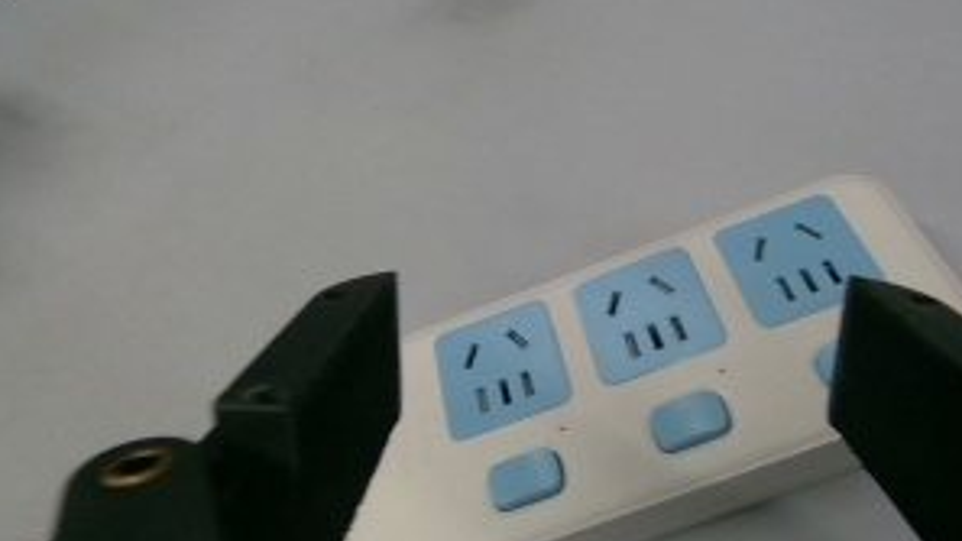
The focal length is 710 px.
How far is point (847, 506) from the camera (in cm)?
17.5
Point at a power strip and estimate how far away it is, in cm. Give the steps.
Location: (617, 400)
Endpoints: (601, 265), (695, 524)
Size in pixels = √((695 - 601)² + (524 - 265)²) = 276 px
Real size ≈ 7.2 cm
Distance = focal length × real size / size in pixels = 710 × 7.2 / 276 = 18.5 cm
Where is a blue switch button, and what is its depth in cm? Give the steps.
Location: (691, 419)
Endpoints: (653, 433), (726, 409)
Size in pixels = √((726 - 653)² + (433 - 409)²) = 77 px
Real size ≈ 1.8 cm
Distance = focal length × real size / size in pixels = 710 × 1.8 / 77 = 16.6 cm
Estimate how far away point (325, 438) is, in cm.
7.4
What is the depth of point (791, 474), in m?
0.168
